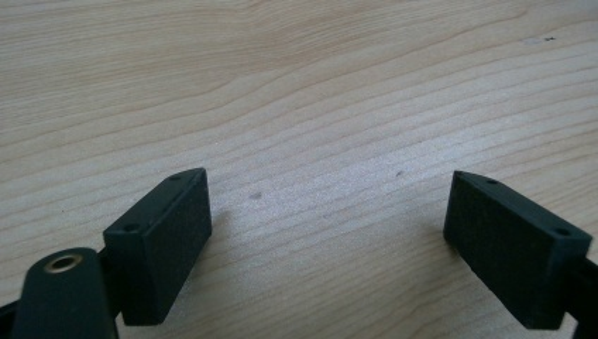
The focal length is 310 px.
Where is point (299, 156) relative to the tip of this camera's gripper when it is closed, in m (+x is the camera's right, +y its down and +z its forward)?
(-0.010, -0.013, 0.030)

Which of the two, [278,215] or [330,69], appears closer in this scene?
[278,215]

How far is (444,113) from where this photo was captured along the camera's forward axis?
0.515 feet

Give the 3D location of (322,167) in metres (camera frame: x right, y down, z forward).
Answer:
(0.011, -0.001, 0.140)

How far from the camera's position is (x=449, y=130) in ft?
0.501

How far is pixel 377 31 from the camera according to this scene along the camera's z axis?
0.183 m

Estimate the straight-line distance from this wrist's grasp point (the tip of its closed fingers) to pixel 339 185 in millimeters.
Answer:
25

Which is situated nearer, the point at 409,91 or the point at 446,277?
the point at 446,277

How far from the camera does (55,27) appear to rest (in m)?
0.169

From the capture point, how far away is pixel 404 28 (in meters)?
0.186

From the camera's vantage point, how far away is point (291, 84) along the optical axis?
0.533 ft

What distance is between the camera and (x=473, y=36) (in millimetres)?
185

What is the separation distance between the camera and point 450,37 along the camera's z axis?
0.184 metres

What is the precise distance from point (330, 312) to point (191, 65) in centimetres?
13.9

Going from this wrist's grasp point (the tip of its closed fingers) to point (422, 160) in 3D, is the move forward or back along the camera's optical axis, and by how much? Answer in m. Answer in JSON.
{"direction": "forward", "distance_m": 0.032}

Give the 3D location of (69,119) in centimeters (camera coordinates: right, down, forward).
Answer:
(-10.9, -2.4, 14.4)

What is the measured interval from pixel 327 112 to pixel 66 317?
0.128 m

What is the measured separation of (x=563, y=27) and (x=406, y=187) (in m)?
0.161

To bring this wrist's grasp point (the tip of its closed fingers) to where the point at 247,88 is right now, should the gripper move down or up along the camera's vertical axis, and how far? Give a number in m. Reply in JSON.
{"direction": "up", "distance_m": 0.048}

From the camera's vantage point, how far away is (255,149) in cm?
14.3

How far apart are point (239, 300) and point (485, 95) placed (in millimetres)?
160

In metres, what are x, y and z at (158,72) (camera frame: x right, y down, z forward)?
(-0.073, -0.051, 0.160)

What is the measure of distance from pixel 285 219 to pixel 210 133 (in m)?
0.055

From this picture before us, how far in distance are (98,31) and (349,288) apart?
0.188m

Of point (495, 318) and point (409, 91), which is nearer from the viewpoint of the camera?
point (495, 318)
